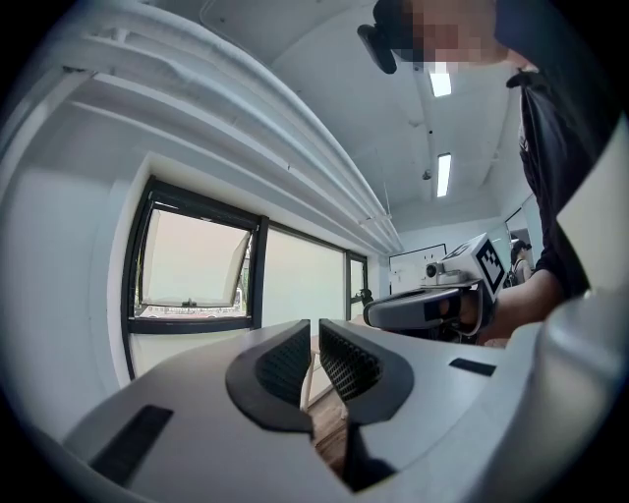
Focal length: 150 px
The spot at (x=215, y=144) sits 73 cm from the camera.
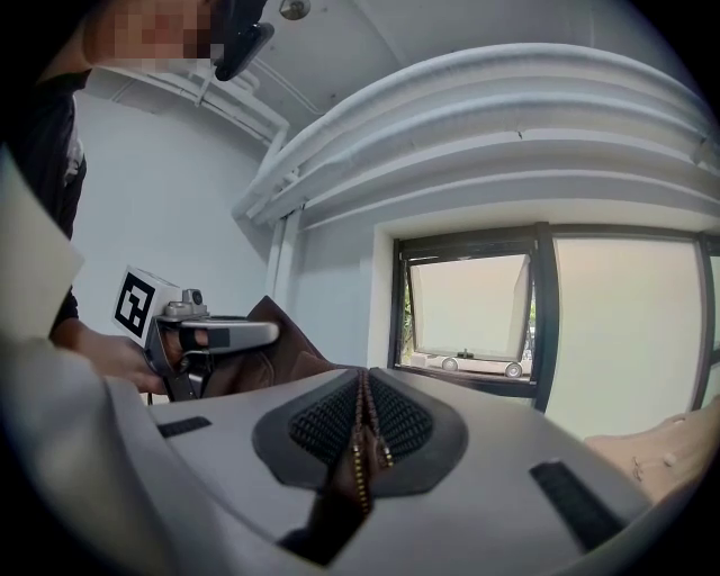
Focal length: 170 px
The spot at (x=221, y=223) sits 116 cm from the camera.
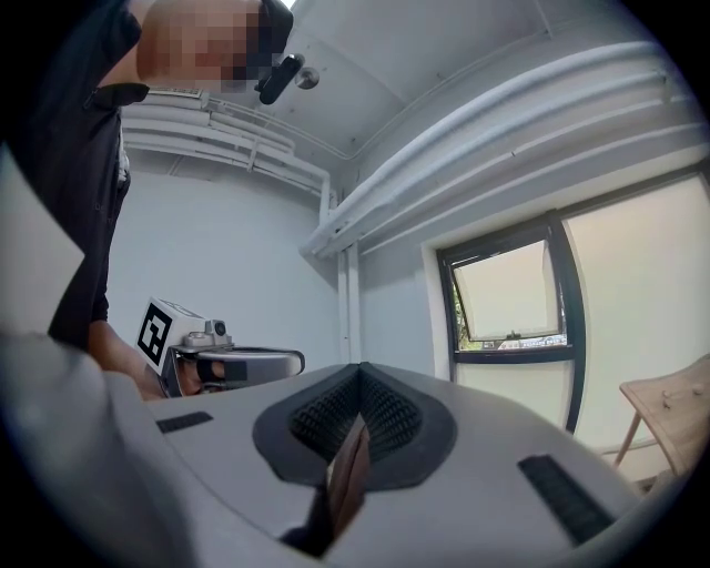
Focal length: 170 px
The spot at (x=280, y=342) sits 150 cm from the camera.
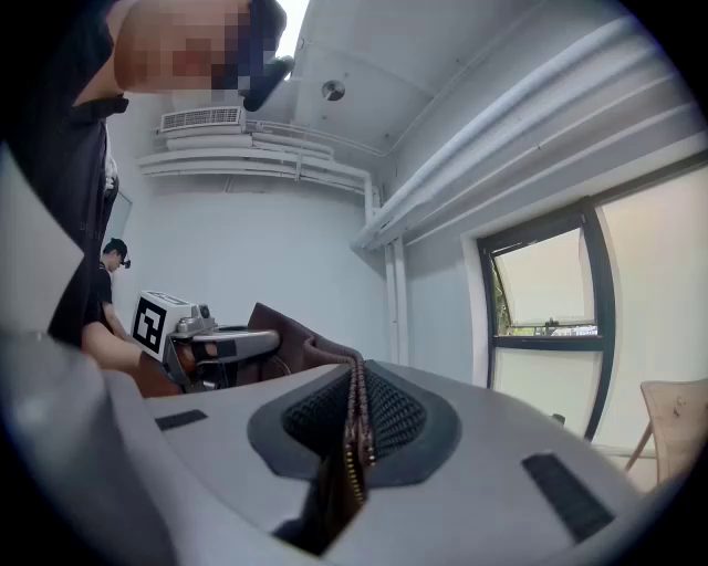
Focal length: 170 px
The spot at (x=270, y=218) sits 180 cm from the camera.
